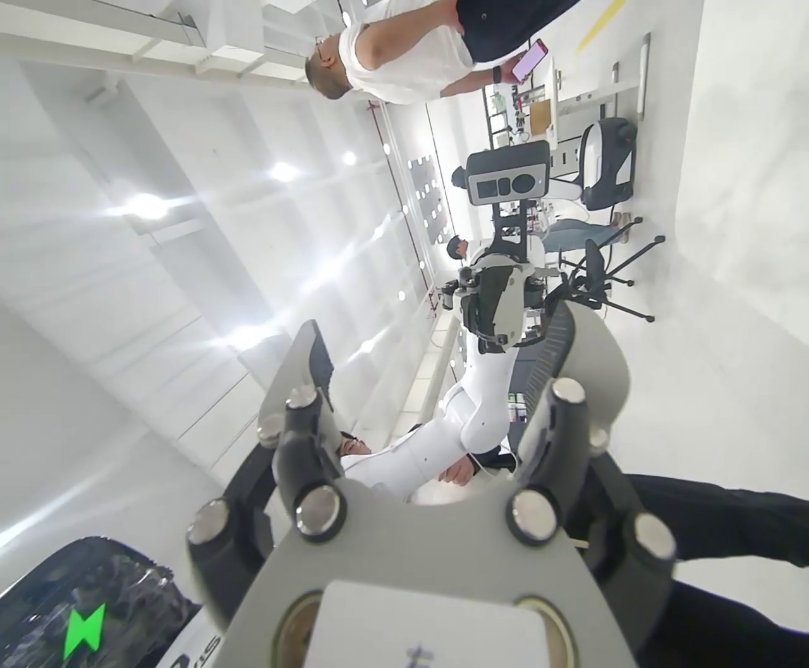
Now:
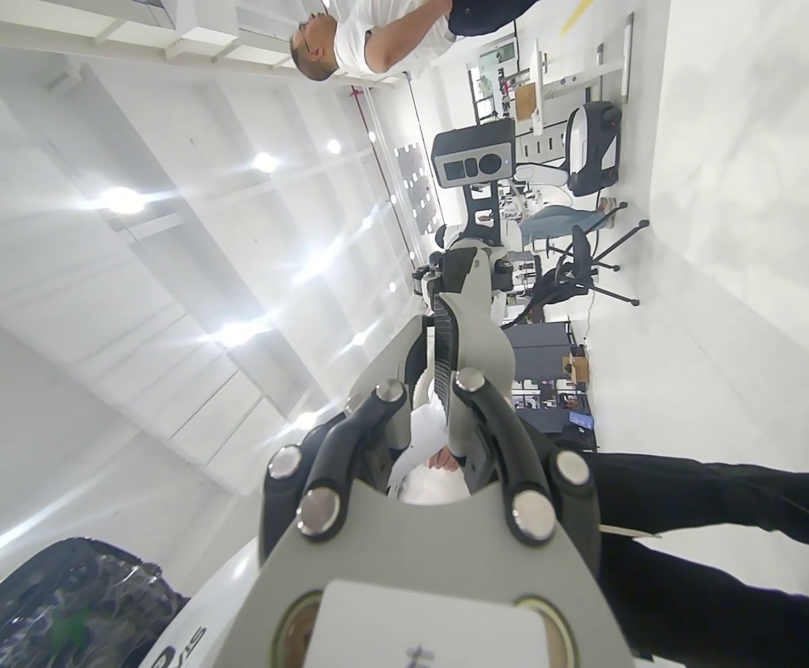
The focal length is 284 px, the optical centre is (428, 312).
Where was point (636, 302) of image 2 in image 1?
[651, 318]
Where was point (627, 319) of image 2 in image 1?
[642, 336]
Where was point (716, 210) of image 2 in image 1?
[750, 231]
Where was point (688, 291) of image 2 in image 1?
[706, 308]
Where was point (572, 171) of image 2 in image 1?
[586, 185]
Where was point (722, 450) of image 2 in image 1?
[741, 475]
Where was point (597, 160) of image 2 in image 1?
[612, 175]
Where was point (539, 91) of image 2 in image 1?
[554, 107]
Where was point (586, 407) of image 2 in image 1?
hidden
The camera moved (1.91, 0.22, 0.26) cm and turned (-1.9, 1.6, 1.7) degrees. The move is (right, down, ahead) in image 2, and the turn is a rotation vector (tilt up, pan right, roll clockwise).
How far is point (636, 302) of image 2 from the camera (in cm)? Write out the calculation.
In image 1: (651, 318)
Lens distortion: small
Without the rotation = (651, 318) rotated by (1.9, -1.6, -1.7) degrees = (638, 302)
Shift in x = 638 - 636 = 2 px, too small to triangulate
Depth ≈ 231.0 cm
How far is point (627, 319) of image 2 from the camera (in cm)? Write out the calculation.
In image 1: (642, 336)
Lens distortion: small
Without the rotation = (642, 336) rotated by (1.9, -1.6, -1.7) degrees = (630, 320)
Shift in x = 630 - 627 = 3 px, too small to triangulate
Depth ≈ 258.1 cm
